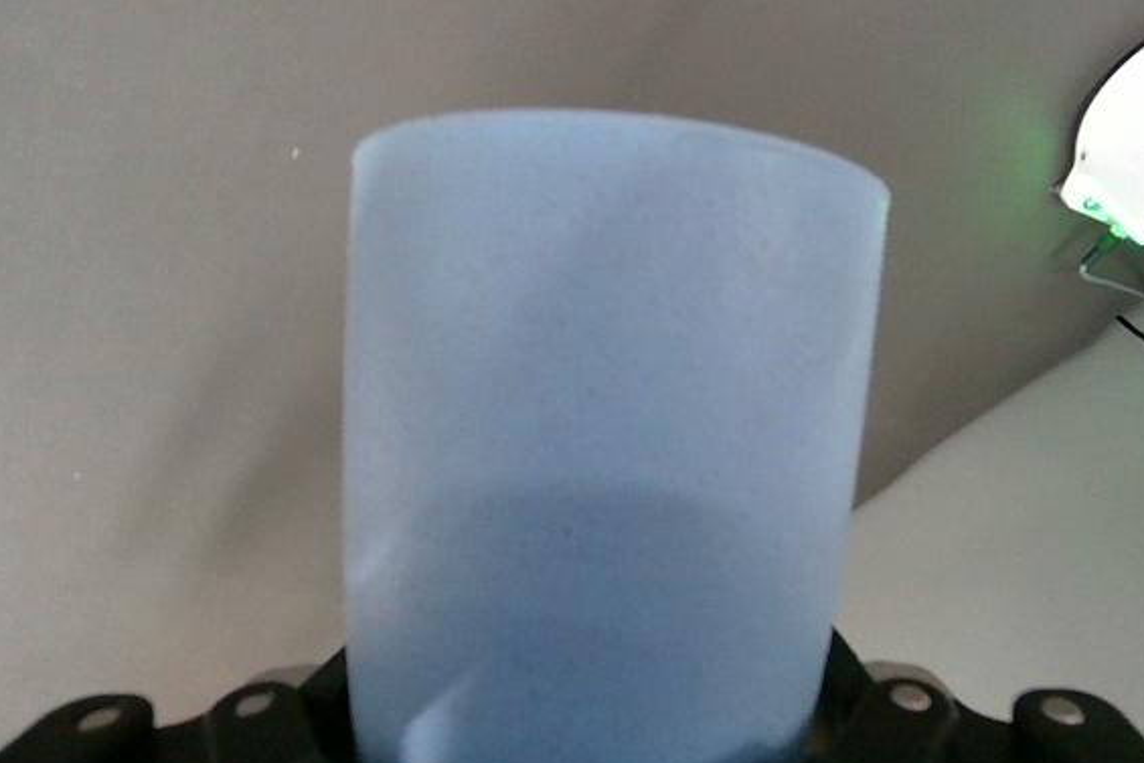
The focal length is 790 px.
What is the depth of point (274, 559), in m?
0.855
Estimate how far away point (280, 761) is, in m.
0.091
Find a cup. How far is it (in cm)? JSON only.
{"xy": [612, 308], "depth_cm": 7.9}
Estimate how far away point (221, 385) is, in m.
0.658
